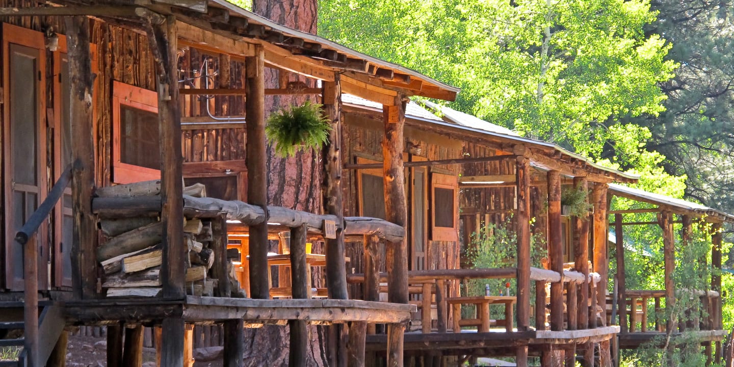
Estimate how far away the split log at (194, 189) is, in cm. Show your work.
Endpoints: (183, 190), (205, 190)
Actual span ≈ 19.1 cm
Span in the image = 205 - 183 = 22 px
Focal length ≈ 2180 px
Distance = focal length × actual span / span in the image = 2180 × 19.1 / 22 = 1892.6 cm
